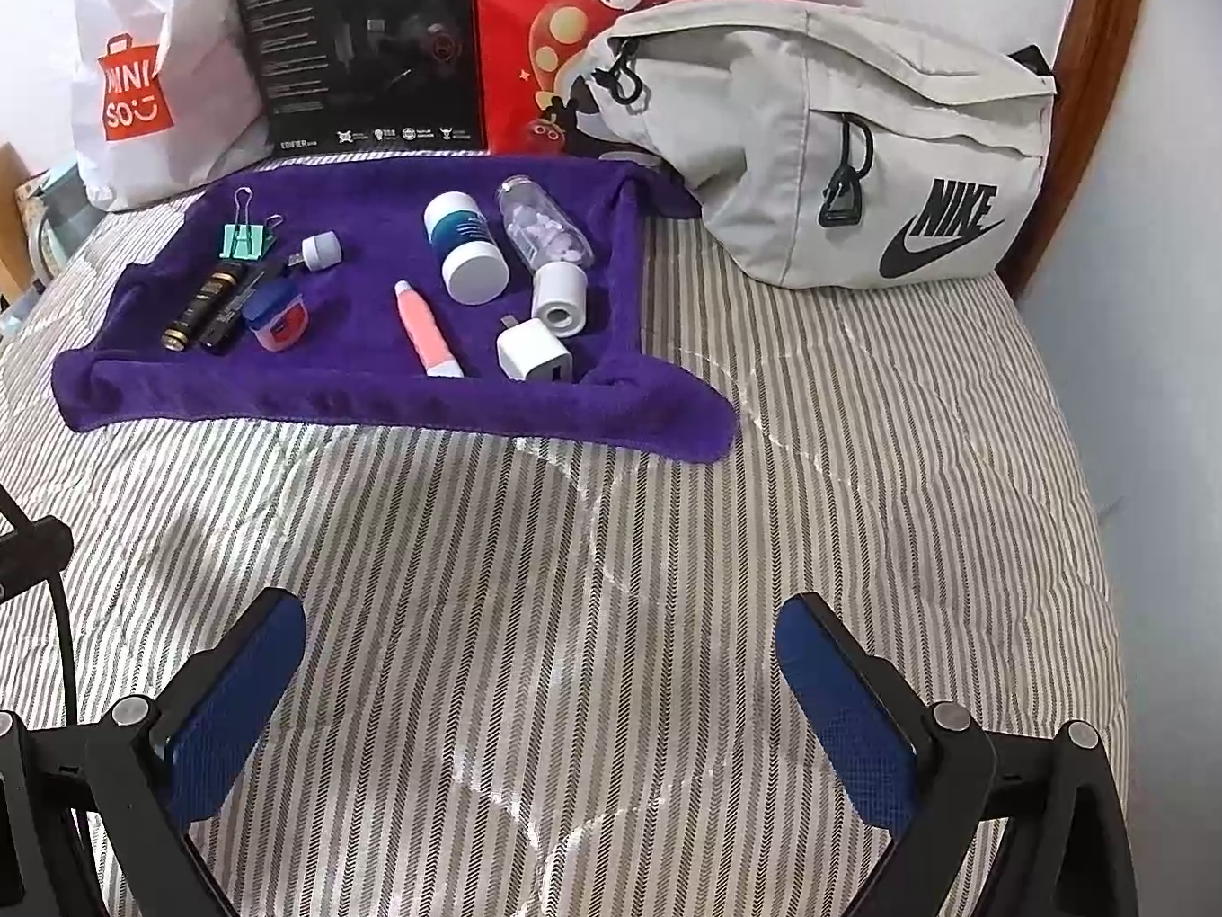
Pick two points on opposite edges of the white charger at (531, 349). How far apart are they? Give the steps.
Real size: about 3.4 cm
Edge pixels: (496, 349), (567, 349)
Apparent size = 567 - 496 = 71 px
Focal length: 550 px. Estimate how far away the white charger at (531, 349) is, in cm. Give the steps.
Depth = focal length * real size / apparent size = 550 * 3.4 / 71 = 26.3 cm
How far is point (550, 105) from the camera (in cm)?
36.8
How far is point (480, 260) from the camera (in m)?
0.288
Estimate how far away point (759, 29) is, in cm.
21.1
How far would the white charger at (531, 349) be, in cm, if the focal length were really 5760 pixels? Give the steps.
Depth = focal length * real size / apparent size = 5760 * 3.4 / 71 = 275.8 cm
